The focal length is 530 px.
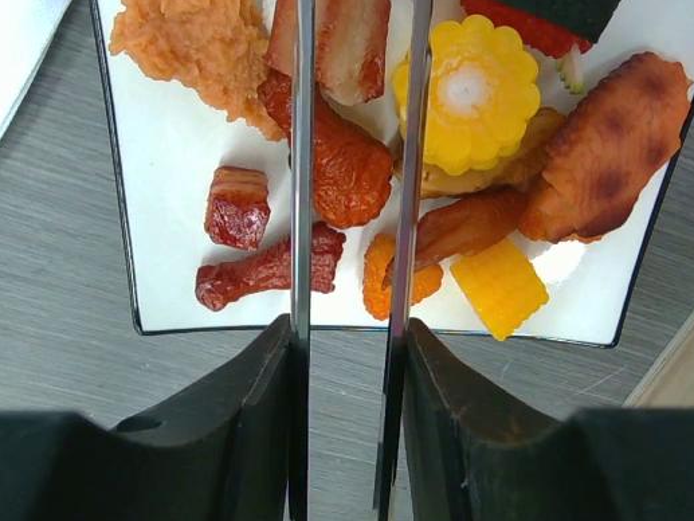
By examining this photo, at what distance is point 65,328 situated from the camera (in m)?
0.255

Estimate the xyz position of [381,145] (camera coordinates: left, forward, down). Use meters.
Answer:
(-0.013, 0.190, -0.041)

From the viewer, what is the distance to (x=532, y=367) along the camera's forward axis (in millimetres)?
274

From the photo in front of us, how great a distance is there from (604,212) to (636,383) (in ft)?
0.486

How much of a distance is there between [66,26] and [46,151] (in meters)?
0.050

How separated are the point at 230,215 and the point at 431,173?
7.4 centimetres

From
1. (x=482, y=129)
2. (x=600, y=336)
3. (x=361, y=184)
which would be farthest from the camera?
(x=600, y=336)

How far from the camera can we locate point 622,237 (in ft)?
0.704

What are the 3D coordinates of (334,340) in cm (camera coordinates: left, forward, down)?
(0.6, 26.2, 4.0)

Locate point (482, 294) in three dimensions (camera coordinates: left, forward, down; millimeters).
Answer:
(-52, 202, 13)

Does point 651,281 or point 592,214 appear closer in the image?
point 592,214

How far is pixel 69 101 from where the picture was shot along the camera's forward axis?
203 mm

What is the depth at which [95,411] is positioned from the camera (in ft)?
0.926

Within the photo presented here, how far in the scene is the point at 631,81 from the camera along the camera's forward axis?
0.177 meters

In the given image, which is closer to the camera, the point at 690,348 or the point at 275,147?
the point at 275,147

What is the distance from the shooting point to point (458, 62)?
0.524 feet

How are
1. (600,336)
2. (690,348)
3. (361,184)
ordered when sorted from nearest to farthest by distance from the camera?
(361,184) → (600,336) → (690,348)

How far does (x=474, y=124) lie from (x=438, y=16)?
0.045 m

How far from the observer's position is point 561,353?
26.9cm

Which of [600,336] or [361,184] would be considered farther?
[600,336]

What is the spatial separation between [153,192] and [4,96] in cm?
5.9

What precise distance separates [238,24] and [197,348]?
0.162m

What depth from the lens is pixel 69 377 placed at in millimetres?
270
